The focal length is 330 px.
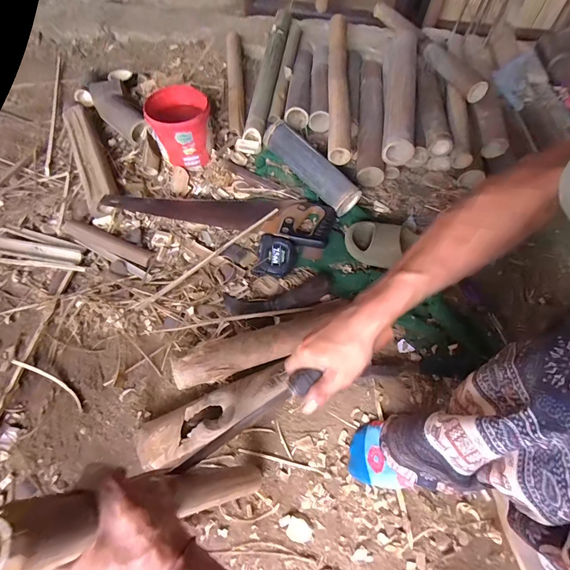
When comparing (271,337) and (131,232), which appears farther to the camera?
(131,232)

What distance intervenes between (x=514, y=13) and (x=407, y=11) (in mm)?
603

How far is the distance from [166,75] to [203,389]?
37.63 inches

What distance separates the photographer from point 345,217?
30.52 inches

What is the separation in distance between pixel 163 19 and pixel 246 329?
107.0cm

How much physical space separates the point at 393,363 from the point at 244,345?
0.289m

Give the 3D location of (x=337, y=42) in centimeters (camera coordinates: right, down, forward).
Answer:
(14.9, -68.9, 93.8)

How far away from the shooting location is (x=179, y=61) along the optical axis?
3.395ft

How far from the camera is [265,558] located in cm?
48.4

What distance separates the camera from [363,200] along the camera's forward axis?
82.4cm

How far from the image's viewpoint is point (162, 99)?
2.581ft

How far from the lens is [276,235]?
70.1 centimetres

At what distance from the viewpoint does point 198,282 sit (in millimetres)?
681

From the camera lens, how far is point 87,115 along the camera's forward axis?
33.96 inches

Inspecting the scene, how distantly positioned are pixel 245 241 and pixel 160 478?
1.632 ft

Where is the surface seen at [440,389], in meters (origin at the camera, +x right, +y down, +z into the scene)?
(0.289, 0.193, 0.611)

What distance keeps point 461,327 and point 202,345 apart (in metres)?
0.493

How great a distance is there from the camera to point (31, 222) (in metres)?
0.760

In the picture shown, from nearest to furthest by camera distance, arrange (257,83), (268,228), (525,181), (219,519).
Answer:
(525,181) → (219,519) → (268,228) → (257,83)

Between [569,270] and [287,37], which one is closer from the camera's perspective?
[569,270]

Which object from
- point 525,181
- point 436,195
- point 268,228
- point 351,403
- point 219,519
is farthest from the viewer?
point 436,195

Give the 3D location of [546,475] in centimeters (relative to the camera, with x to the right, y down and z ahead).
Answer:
(15.9, 11.6, 20.0)

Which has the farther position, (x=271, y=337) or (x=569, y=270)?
(x=569, y=270)
